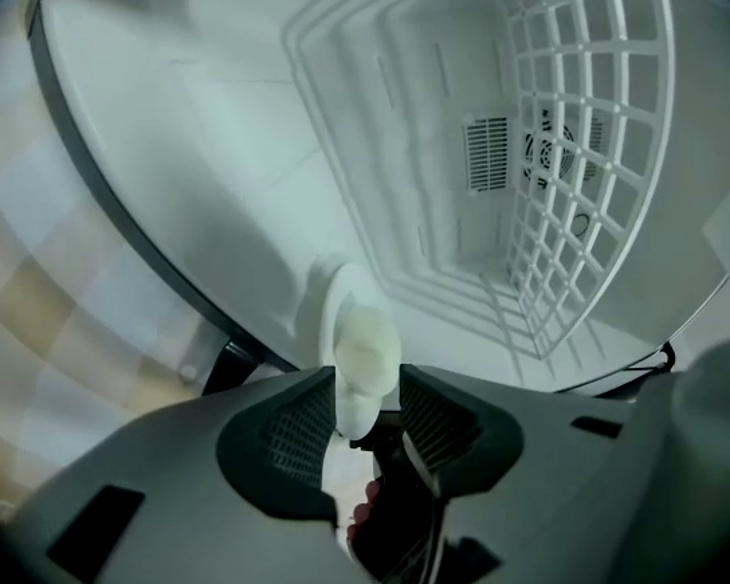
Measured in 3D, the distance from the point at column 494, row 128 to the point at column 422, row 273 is 23.3 cm.
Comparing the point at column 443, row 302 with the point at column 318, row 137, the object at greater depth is the point at column 443, row 302.
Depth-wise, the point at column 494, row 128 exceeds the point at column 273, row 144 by 5.5 cm.
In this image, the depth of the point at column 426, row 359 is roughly 24.5 cm.
